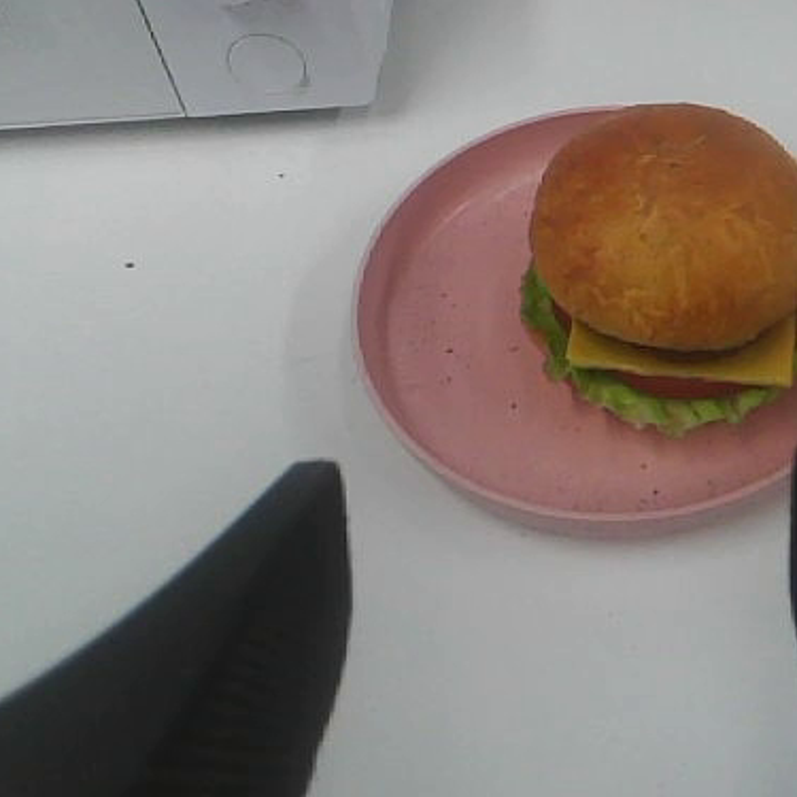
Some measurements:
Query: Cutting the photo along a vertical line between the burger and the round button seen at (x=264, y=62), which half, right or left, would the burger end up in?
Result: Right.
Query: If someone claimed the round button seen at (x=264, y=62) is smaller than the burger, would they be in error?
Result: No.
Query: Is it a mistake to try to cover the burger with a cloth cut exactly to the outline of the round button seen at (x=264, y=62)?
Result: Yes.
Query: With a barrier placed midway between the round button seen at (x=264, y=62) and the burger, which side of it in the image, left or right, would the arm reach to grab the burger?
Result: Right.
